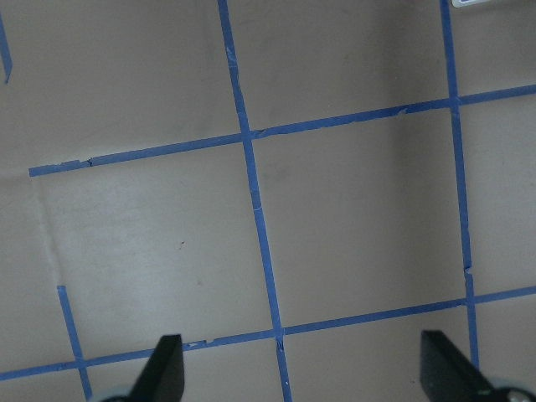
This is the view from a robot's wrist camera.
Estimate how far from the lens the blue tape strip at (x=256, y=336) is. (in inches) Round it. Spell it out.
nineteen inches
